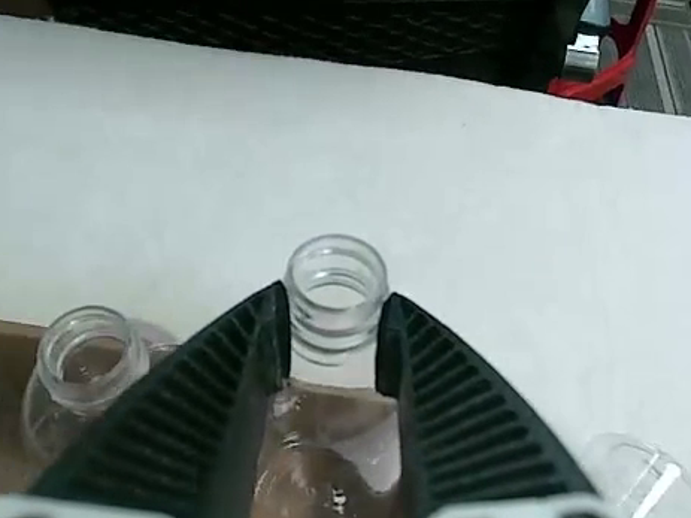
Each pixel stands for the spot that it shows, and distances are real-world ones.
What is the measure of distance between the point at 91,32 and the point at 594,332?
0.30 meters

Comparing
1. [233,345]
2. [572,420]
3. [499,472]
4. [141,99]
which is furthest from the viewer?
[141,99]

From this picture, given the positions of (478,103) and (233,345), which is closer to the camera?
(233,345)

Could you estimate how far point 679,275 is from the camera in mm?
304

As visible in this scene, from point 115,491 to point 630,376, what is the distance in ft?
0.77

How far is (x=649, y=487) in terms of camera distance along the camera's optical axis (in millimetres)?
246

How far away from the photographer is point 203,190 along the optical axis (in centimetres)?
31.0

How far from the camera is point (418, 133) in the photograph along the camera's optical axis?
342mm

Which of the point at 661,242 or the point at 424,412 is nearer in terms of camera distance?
the point at 424,412

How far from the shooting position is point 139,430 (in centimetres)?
9.6

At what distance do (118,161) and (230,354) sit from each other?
22.6 centimetres

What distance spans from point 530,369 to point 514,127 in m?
0.14

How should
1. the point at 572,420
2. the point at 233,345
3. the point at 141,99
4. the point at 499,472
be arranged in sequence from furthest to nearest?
the point at 141,99 → the point at 572,420 → the point at 233,345 → the point at 499,472

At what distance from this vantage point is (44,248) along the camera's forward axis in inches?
11.24

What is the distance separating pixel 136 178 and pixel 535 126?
20.4 centimetres

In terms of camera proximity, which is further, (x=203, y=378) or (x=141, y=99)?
(x=141, y=99)

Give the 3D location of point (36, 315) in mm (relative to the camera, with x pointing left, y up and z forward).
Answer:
(120, -22, 266)

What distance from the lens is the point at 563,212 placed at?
0.32 m

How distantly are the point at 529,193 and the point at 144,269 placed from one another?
0.597ft

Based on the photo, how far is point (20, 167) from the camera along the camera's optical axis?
30.9 cm

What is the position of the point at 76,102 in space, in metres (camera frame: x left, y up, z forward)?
(0.134, 0.078, 0.336)

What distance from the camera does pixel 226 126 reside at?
0.34 m

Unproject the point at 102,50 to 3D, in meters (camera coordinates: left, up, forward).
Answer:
(0.130, 0.112, 0.360)
